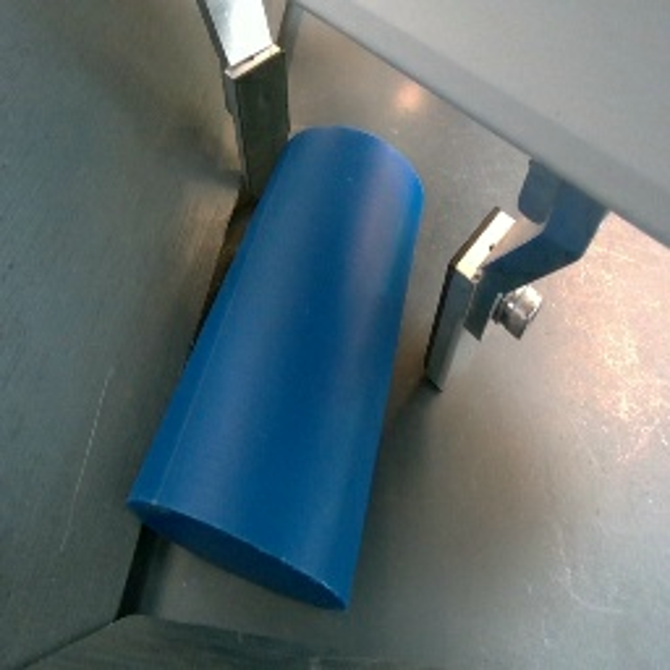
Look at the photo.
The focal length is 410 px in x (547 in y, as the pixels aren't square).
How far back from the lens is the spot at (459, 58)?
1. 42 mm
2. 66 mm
2.
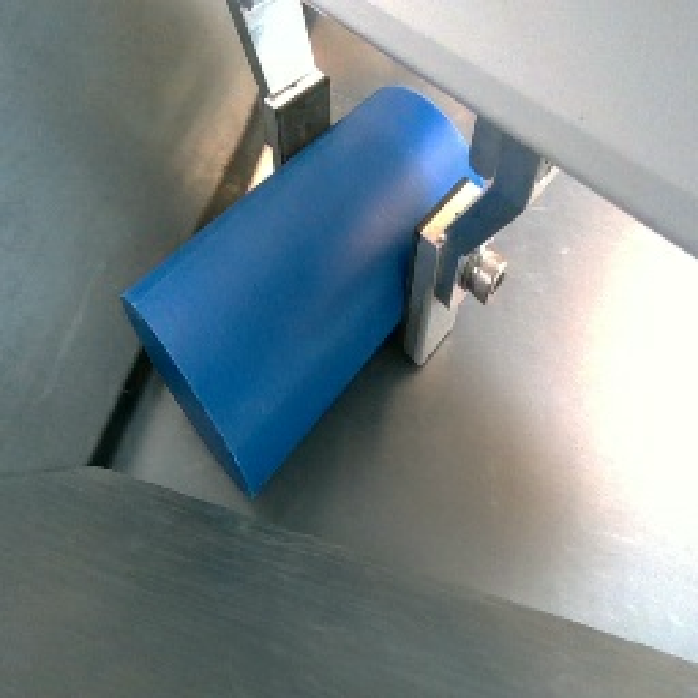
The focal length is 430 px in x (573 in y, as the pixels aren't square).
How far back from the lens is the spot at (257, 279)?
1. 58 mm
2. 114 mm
2.
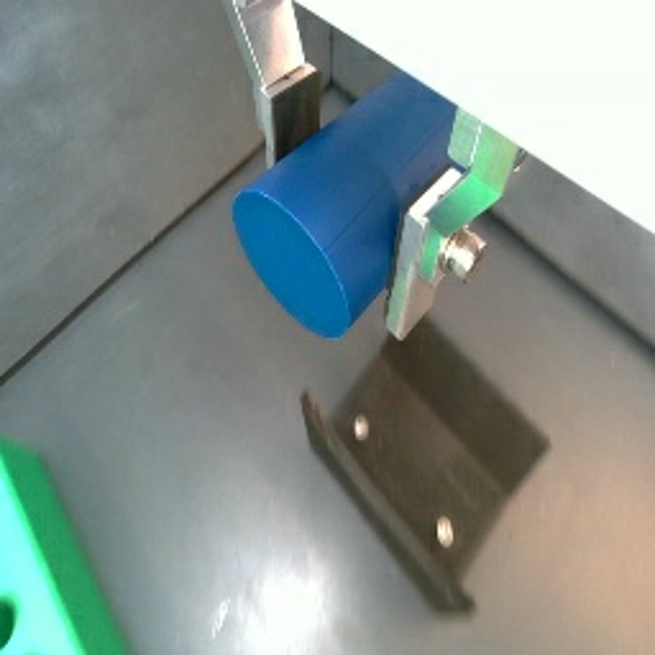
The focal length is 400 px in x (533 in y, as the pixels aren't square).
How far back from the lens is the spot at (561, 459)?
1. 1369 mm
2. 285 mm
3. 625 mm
2.
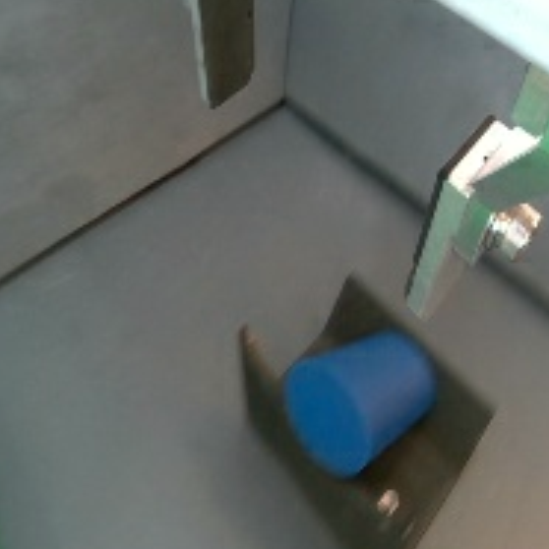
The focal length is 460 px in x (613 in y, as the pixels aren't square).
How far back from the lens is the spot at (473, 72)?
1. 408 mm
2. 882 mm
1.
